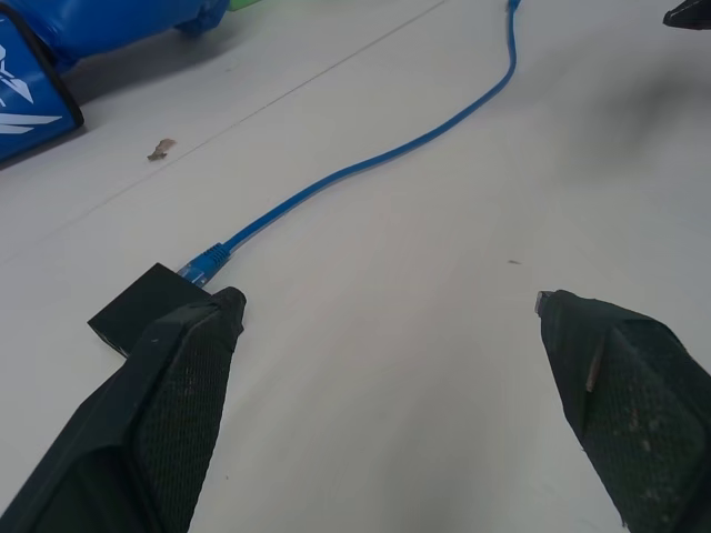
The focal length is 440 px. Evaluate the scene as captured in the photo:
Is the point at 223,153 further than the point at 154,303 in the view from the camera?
Yes

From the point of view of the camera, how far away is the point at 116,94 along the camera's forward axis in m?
0.35

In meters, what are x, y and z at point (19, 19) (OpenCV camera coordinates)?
(-0.217, -0.161, 0.278)

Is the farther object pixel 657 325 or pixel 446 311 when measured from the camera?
pixel 446 311

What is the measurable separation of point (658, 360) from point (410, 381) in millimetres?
136

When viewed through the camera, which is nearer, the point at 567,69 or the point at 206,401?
the point at 206,401

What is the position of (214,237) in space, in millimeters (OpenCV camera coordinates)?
(-83, -19, 254)

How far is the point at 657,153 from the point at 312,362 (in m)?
0.28

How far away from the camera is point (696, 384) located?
6.0 cm

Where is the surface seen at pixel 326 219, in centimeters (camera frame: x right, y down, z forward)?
(-1.8, -3.0, 26.2)

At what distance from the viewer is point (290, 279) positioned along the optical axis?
235 millimetres

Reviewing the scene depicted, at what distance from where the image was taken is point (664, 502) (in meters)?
0.06

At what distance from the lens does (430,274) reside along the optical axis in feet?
0.78

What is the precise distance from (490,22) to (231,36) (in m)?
0.26

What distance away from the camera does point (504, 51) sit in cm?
39.9

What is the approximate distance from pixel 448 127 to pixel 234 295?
0.856 feet

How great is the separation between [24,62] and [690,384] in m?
0.38

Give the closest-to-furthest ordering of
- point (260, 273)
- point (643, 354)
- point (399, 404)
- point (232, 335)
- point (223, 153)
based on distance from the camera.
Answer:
point (643, 354)
point (232, 335)
point (399, 404)
point (260, 273)
point (223, 153)

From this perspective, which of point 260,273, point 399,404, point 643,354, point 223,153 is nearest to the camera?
point 643,354

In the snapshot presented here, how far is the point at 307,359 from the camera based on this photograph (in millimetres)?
205

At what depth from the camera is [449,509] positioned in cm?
14.6

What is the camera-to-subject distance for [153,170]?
0.970 ft

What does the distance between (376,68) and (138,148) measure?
0.681 ft
